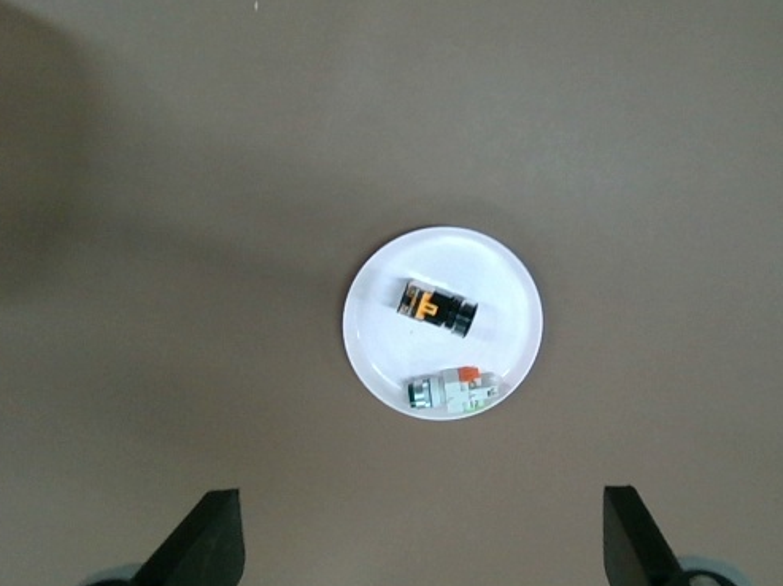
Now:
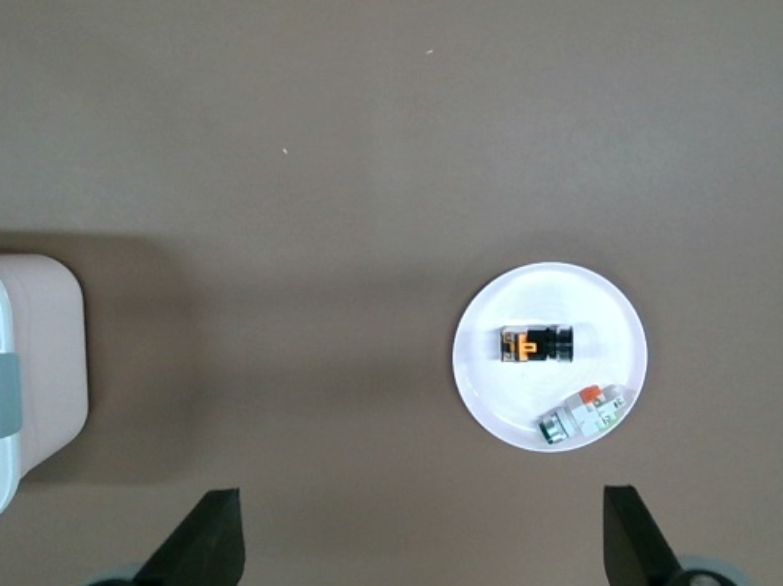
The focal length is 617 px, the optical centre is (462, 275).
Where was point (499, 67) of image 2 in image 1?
[511, 20]
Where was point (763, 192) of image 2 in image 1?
[699, 249]
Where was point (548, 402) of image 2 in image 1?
[425, 367]
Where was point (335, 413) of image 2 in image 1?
[205, 300]
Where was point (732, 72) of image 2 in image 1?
[721, 126]
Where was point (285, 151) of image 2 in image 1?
[255, 6]
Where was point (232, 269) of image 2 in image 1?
[149, 106]
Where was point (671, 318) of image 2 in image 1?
[570, 331]
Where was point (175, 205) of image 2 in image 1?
[108, 9]
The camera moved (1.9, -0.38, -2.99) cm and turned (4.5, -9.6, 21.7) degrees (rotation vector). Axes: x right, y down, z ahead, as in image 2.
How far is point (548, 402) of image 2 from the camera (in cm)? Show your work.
In image 1: (425, 367)
Lens distortion: small
Without the rotation = (425, 367) rotated by (-4.5, 9.6, -21.7) degrees = (573, 405)
Shift in x = 573 - 548 = 25 px
Pixels from centre = 573 - 462 = 111 px
Depth = (focal length * move right - pixels from centre * move ahead) / shift = (617 * 1.9 - 111 * (-2.99)) / 25 = (1172.3 - (-331.89)) / 25 = 1504.19 / 25 = 60.2 cm
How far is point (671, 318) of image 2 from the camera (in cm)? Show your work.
In image 1: (570, 331)
Lens distortion: small
Without the rotation = (570, 331) rotated by (-4.5, 9.6, -21.7) degrees = (703, 316)
Shift in x = 703 - 671 = 32 px
Pixels from centre = 703 - 462 = 241 px
Depth = (focal length * move right - pixels from centre * move ahead) / shift = (617 * 1.9 - 241 * (-2.99)) / 32 = (1172.3 - (-720.59)) / 32 = 1892.89 / 32 = 59.2 cm
